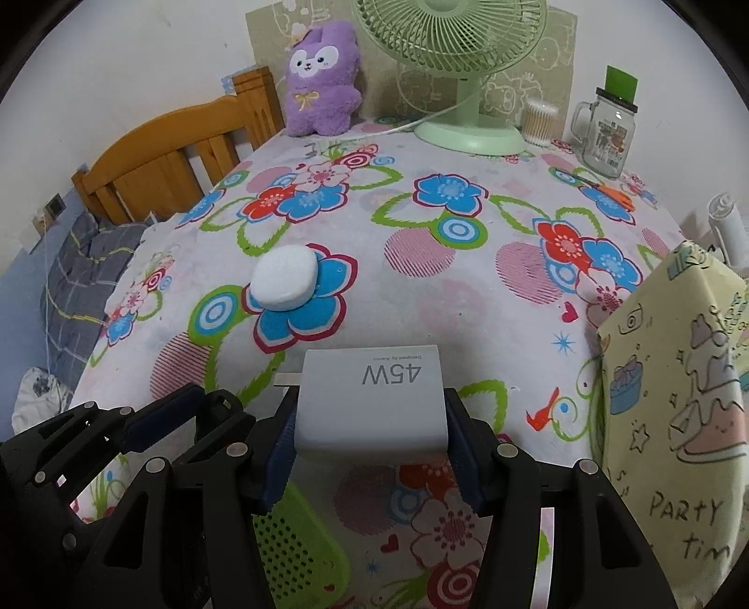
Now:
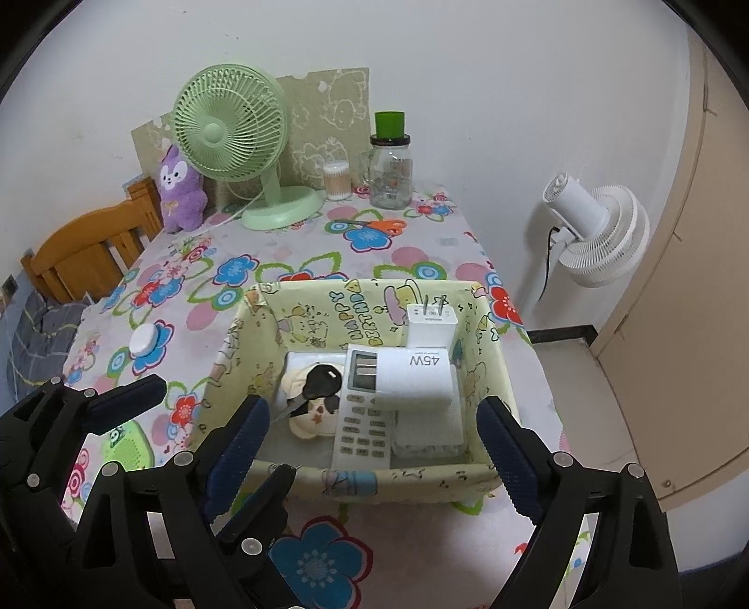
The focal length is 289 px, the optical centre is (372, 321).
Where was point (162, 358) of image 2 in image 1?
[338, 321]
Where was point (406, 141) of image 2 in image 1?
[634, 109]
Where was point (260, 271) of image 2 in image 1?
[498, 204]
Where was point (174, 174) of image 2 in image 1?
[318, 60]
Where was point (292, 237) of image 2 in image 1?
[516, 171]
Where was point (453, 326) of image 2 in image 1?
out of view
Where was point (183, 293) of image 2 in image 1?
[357, 206]
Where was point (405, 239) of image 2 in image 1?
[641, 219]
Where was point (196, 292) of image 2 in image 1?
[387, 210]
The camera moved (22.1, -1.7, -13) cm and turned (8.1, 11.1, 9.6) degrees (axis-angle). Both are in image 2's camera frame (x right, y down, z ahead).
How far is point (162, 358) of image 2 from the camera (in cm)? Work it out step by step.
Match in image 1: (338, 321)
Lens distortion: too large to triangulate
Depth by eye: about 30.1 cm
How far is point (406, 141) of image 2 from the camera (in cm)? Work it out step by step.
Match in image 1: (634, 109)
Lens distortion: too large to triangulate
Depth by eye: about 42.5 cm
